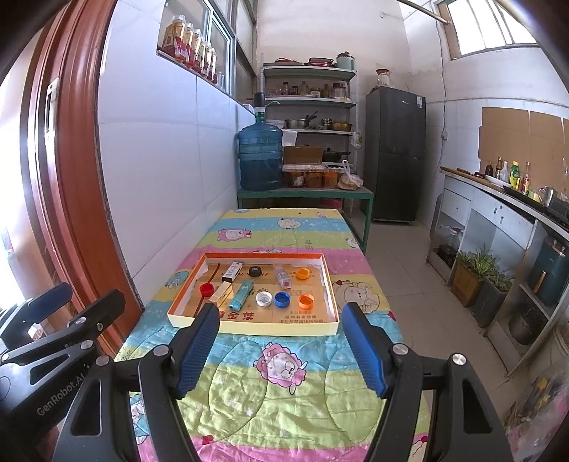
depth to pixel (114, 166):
29cm
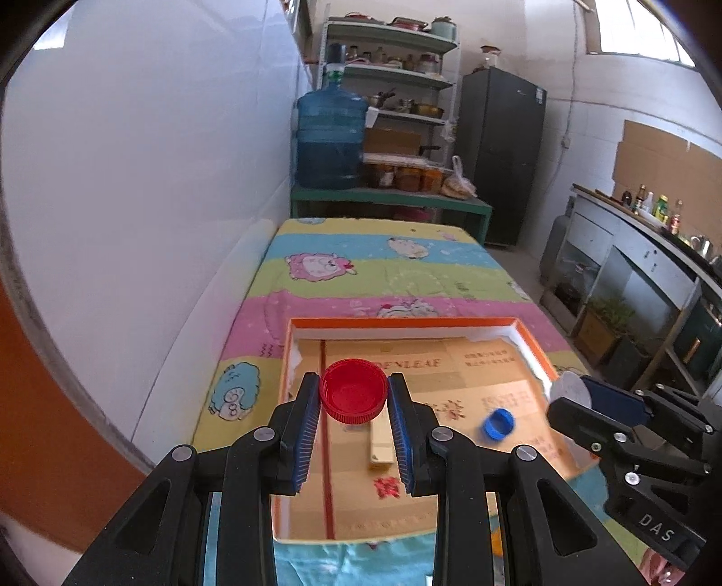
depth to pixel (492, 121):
148cm
